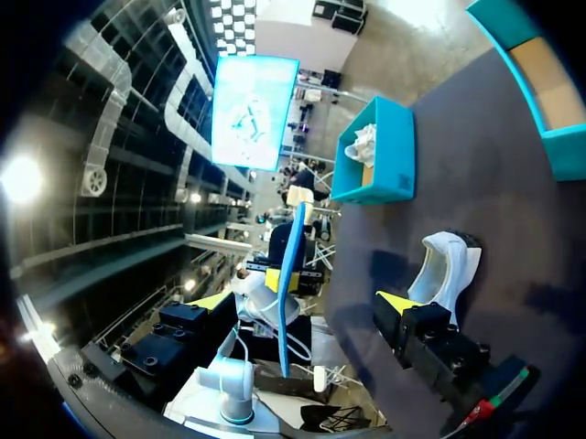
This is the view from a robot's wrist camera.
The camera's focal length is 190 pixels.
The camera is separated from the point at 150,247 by 157.4 inches.
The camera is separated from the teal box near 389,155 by 18.1 inches.
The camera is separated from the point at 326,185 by 161.8 inches.
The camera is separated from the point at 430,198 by 16.2 inches.
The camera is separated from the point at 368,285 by 25.9 inches.
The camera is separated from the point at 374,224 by 27.1 inches.
